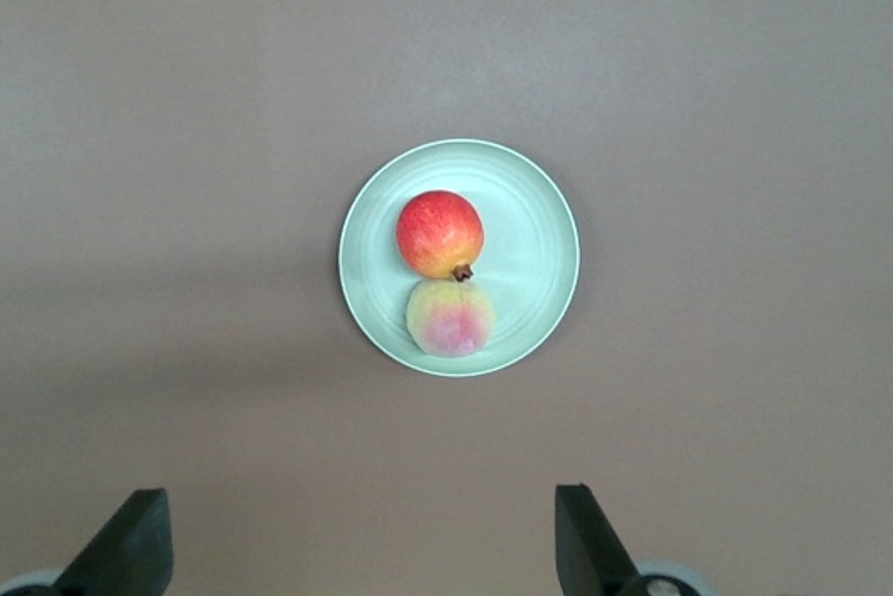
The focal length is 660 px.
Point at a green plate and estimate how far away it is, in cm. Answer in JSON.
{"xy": [528, 264], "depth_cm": 62.9}
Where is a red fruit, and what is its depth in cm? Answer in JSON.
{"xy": [438, 231], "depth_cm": 55.5}
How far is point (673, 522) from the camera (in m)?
0.676
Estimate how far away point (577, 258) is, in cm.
61.0
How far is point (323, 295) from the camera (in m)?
0.638
